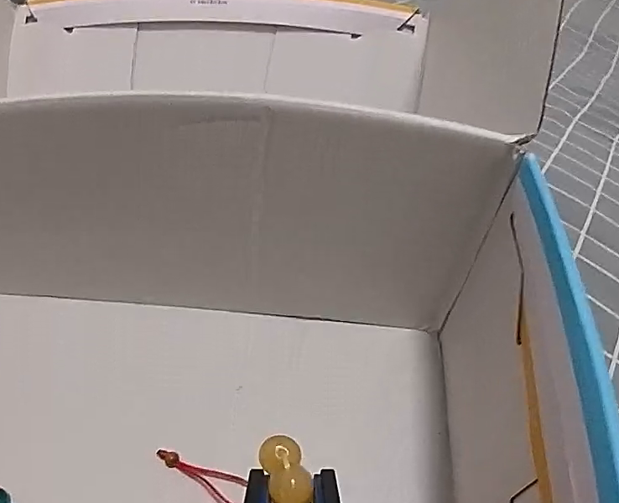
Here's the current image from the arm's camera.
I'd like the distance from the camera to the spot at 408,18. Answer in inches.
15.2 inches
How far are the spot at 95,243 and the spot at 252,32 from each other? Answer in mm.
239 millimetres
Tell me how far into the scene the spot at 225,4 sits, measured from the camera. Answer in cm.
37.7 centimetres
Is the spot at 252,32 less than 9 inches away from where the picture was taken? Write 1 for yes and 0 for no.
0
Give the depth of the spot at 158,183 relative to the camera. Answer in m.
0.201 metres
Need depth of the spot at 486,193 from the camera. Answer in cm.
19.4 centimetres
